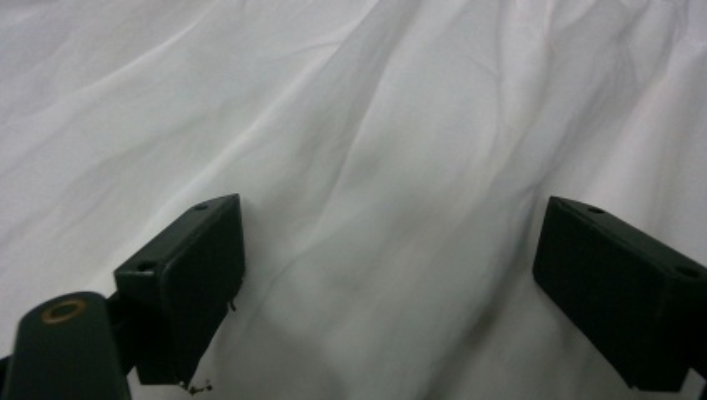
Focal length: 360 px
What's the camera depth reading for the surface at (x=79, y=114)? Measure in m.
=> 0.150 m
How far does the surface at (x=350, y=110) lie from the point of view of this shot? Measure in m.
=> 0.148 m
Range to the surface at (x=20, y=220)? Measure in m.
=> 0.134 m
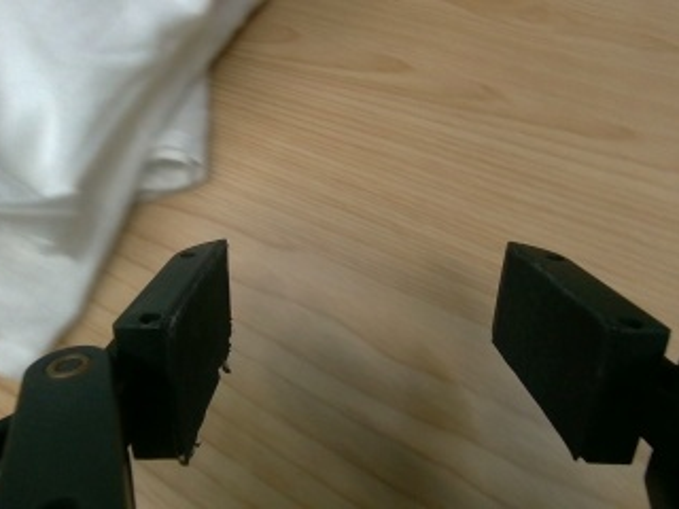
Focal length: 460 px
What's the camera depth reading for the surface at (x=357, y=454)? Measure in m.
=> 0.119 m
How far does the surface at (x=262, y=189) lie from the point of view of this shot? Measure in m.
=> 0.159 m
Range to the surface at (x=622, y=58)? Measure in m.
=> 0.191 m
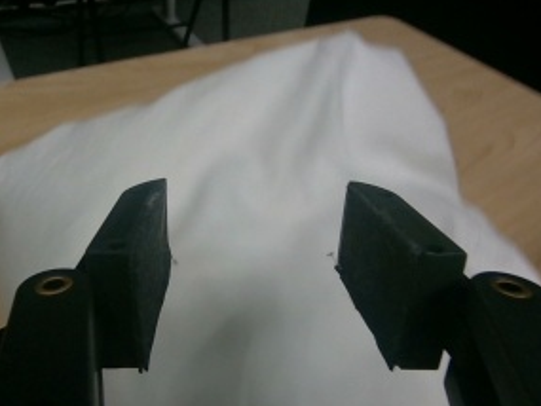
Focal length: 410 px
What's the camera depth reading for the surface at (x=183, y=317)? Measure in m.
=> 0.211 m
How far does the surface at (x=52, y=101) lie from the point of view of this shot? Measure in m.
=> 0.326 m
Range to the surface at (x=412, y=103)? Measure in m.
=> 0.399 m
